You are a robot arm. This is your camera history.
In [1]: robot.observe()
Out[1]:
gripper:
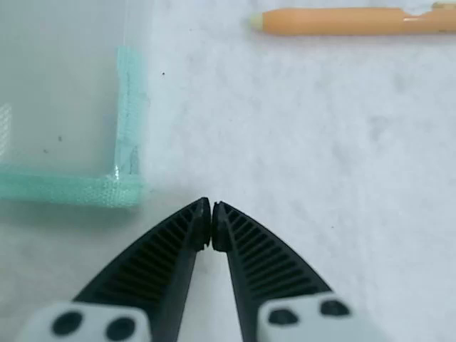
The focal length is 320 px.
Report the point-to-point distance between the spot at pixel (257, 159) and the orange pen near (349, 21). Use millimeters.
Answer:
approximately 97 millimeters
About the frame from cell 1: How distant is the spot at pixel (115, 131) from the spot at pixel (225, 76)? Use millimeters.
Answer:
approximately 68 millimeters
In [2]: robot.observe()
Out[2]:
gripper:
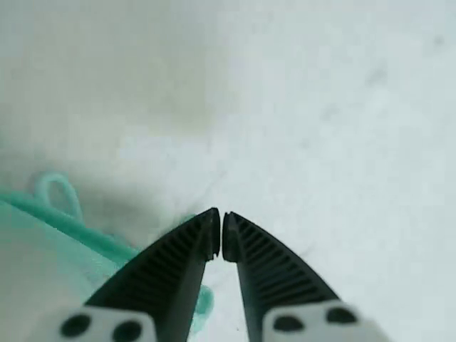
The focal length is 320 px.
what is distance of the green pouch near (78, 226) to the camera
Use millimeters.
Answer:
approximately 175 millimeters
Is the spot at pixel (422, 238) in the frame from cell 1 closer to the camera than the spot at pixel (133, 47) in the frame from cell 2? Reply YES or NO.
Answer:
NO
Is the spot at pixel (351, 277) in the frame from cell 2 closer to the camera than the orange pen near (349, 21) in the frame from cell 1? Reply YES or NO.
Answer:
NO
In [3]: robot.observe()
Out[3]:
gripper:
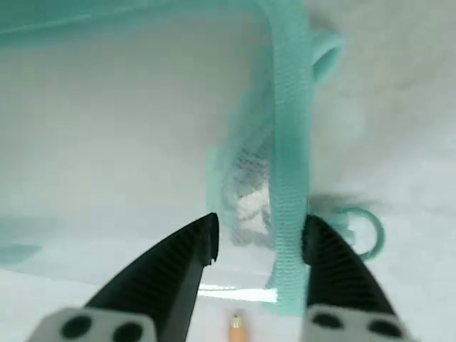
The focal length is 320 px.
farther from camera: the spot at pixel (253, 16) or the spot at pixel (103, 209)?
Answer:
the spot at pixel (103, 209)
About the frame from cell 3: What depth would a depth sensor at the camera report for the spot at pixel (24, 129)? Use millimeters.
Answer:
approximately 177 millimeters
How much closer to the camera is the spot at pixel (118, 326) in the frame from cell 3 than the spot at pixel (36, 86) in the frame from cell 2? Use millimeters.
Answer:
88 millimeters
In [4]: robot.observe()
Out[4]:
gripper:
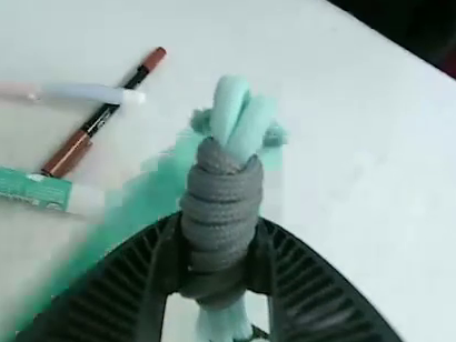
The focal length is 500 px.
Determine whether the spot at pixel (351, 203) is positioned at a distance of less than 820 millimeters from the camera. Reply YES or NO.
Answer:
YES
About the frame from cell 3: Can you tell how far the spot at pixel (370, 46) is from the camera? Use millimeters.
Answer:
approximately 123 millimeters
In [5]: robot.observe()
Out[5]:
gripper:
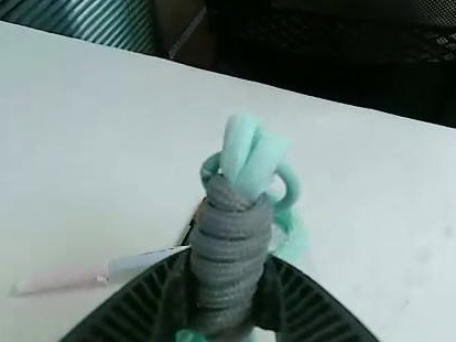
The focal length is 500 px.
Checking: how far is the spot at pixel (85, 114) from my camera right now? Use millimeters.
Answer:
approximately 510 millimeters
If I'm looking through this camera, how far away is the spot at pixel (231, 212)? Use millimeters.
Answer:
approximately 119 millimeters
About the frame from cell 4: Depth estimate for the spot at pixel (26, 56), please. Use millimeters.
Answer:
approximately 390 millimeters
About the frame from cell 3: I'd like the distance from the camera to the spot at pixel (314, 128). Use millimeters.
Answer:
approximately 143 millimeters
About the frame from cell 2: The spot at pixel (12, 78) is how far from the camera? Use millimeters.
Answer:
approximately 157 millimeters
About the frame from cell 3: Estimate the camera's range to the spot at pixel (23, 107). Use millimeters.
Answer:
approximately 169 millimeters
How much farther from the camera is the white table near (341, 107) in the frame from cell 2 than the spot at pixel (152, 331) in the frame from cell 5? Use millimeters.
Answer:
80 millimeters
